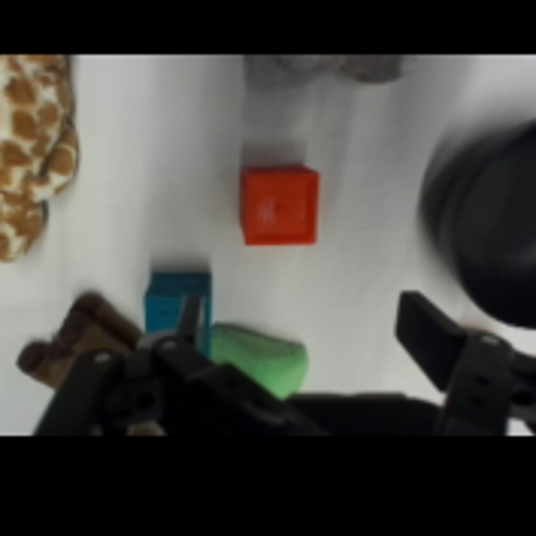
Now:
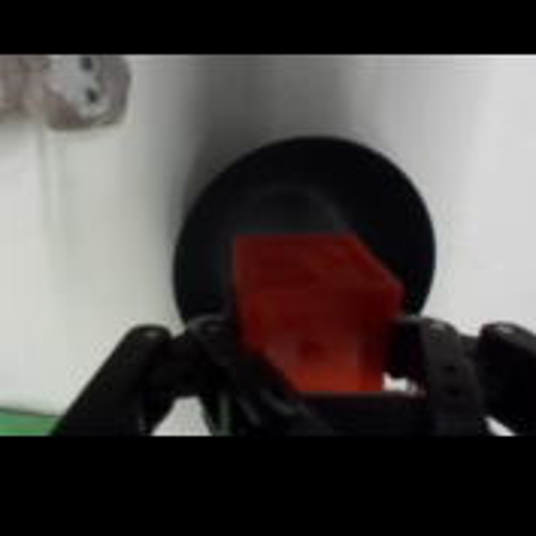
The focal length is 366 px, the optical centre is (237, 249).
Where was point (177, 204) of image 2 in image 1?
[423, 157]
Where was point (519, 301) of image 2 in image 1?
out of view
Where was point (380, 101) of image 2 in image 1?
out of view
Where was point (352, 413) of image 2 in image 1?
on the gripper
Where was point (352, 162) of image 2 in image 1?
out of view
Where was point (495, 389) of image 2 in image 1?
on the gripper
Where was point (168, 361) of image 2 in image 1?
on the gripper
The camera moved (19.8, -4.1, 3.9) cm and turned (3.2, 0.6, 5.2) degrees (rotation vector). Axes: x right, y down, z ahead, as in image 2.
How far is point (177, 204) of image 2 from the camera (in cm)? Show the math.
Match in image 1: (423, 157)
Lens distortion: small
Corrected for the turn = (423, 157) rotated by (-3.2, -0.6, -5.2) degrees = (408, 163)
Shift in x = 408 - 177 = 231 px
Pixels from centre = 408 - 237 = 171 px
Depth = (focal length * move right - pixels from centre * move ahead) / shift = (366 * 19.8 - 171 * 3.9) / 231 = (7246.8 - 666.9) / 231 = 6579.9 / 231 = 28.5 cm
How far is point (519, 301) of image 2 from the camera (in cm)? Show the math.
Match in image 1: out of view, so can't triangulate
Depth ≈ 32.7 cm
